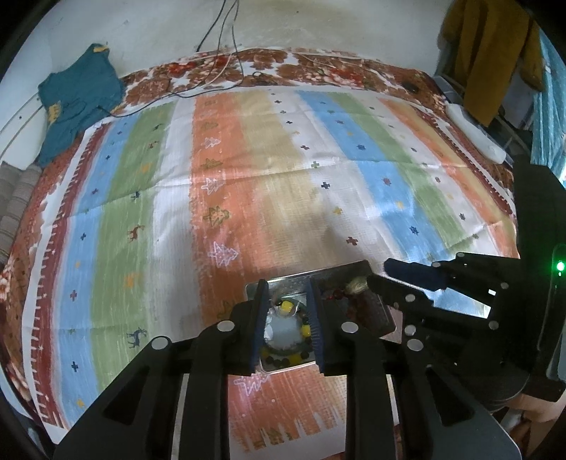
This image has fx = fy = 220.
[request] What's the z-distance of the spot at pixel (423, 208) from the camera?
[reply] 38.4cm
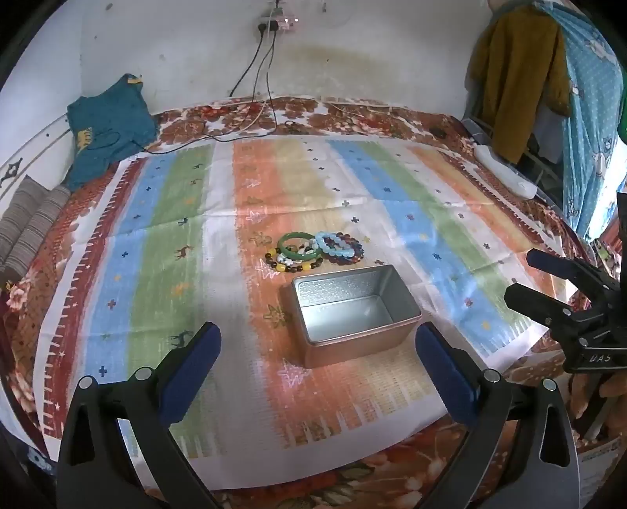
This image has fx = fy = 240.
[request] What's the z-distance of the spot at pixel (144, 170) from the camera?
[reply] 53.6cm
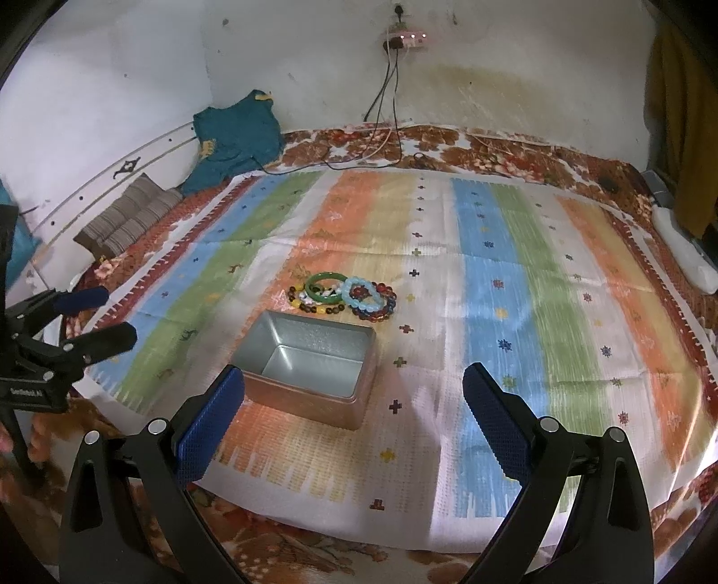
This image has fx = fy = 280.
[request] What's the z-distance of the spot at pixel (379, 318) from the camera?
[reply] 37.8cm
